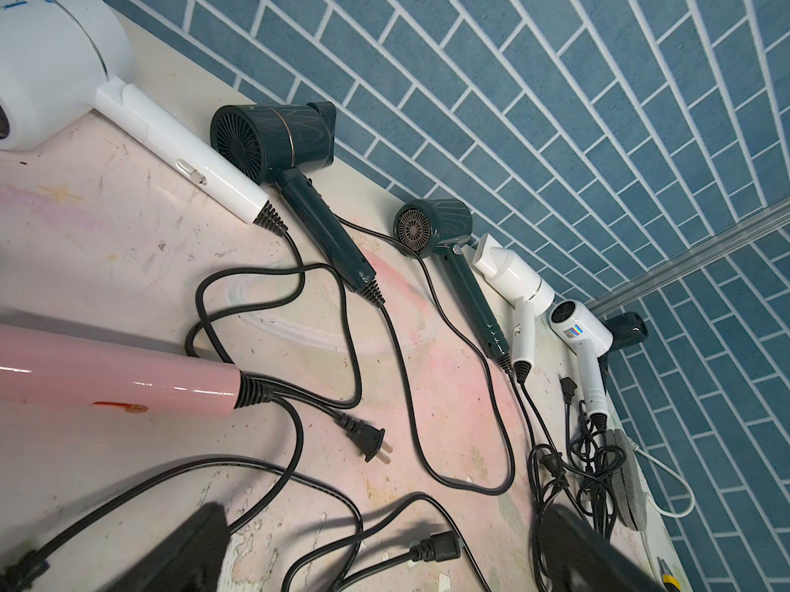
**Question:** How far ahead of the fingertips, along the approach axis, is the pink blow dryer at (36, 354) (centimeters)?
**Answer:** 7

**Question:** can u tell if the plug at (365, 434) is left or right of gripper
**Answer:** left

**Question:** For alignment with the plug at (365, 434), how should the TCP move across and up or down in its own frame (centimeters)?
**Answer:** 2 left / 12 down

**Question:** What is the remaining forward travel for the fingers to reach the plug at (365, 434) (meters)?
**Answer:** 0.14

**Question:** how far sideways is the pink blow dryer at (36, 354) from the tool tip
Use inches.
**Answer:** 6 left

